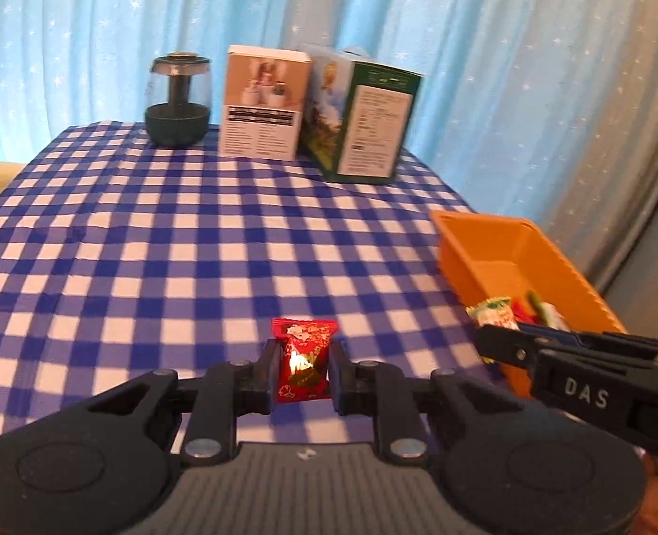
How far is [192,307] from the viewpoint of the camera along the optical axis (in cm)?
31.2

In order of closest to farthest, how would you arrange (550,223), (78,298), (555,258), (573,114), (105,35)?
(78,298) < (555,258) < (105,35) < (573,114) < (550,223)

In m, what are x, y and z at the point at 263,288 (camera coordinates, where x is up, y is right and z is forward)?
(-0.021, -0.066, 0.353)

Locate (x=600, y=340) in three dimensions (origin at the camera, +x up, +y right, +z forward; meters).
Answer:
(-0.041, 0.152, 0.148)

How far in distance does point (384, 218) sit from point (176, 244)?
29.1 cm

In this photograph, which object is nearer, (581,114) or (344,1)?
(344,1)

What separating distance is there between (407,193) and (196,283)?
15.99 inches

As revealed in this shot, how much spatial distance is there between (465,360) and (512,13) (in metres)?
0.850

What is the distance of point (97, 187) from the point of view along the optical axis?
0.413 metres

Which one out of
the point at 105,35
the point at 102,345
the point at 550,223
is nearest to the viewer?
the point at 102,345

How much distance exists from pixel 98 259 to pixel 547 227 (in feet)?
4.360

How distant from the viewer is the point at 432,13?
2.045ft

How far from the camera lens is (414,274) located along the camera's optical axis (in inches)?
16.86

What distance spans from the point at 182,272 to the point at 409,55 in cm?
70.3

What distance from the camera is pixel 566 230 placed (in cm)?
106.8

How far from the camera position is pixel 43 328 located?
239 millimetres

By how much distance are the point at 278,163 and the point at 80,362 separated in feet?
1.482

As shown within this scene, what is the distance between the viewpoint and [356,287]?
1.272 ft

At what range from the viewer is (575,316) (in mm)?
395

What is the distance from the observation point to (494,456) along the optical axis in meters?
0.055

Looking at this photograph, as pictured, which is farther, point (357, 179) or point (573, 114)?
point (573, 114)

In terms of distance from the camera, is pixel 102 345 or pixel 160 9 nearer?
pixel 102 345

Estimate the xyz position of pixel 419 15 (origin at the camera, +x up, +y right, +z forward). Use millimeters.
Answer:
(572, 217, 629)
